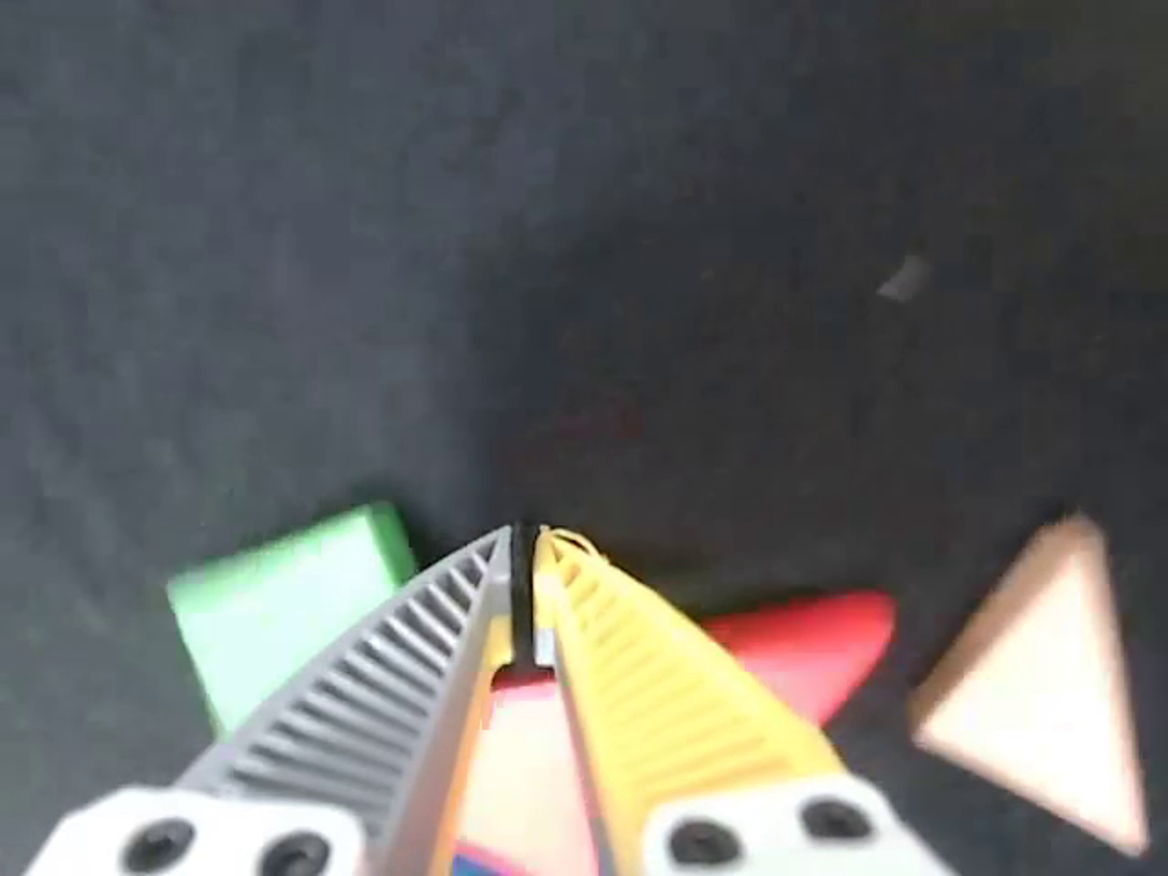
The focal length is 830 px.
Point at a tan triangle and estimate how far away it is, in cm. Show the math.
Position in the image: (1033, 692)
Edge pixels: (909, 715), (1129, 681)
Span in the image = √((1129 - 909)² + (715 - 681)²) = 223 px
Real span ≈ 3.0 cm
Depth = focal length · real span / span in the image = 830 · 3.0 / 223 = 11.2 cm
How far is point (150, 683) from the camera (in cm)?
13.9
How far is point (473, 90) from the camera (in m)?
0.100
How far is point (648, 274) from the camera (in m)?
0.105
